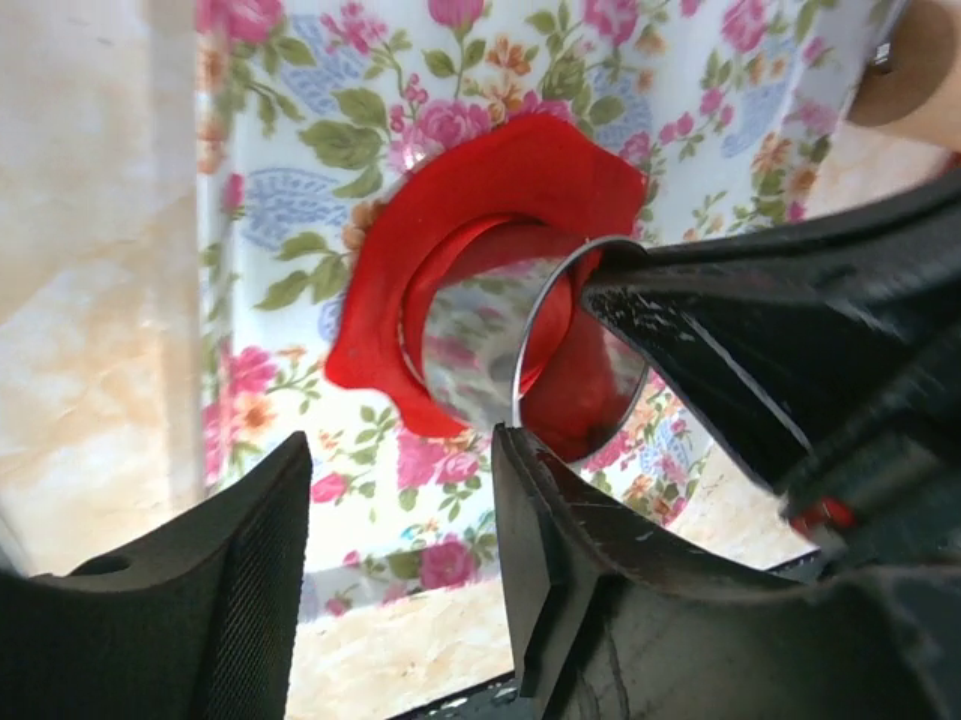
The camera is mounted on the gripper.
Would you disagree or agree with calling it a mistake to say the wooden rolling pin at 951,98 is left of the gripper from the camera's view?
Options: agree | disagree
agree
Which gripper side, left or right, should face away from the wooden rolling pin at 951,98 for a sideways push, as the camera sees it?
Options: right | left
left
